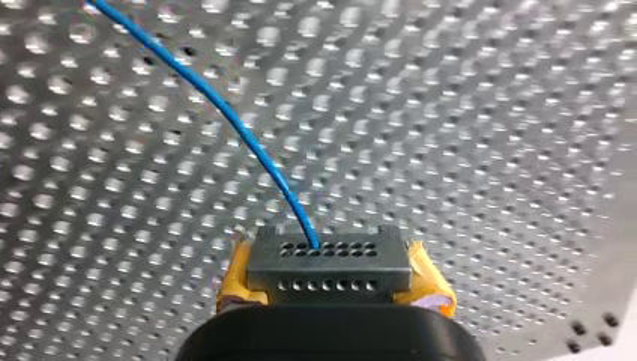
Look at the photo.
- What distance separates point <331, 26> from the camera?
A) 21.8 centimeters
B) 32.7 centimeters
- A)
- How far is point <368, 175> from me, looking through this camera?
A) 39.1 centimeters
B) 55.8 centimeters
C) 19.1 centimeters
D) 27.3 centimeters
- D)
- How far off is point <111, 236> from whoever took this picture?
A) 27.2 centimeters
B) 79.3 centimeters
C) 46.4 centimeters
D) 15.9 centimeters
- A)
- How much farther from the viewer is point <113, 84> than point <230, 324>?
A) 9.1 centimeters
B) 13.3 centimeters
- B)
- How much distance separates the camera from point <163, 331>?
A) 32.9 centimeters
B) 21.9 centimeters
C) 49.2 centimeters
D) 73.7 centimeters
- A)
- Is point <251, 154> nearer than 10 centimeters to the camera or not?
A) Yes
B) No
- B)
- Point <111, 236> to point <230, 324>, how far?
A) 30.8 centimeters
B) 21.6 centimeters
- B)
